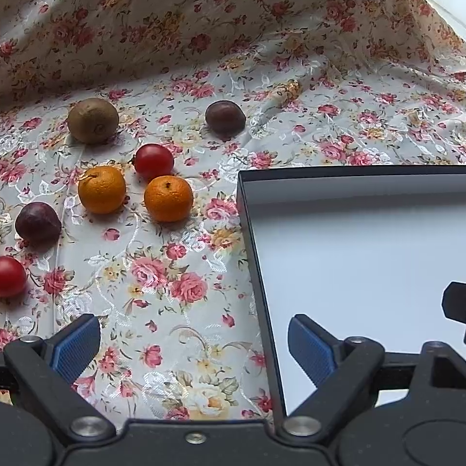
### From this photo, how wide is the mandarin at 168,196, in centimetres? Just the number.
4.0

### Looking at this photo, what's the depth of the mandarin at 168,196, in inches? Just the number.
11.3

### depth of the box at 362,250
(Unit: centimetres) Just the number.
28.5

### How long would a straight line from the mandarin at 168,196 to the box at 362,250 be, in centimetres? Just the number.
16.9

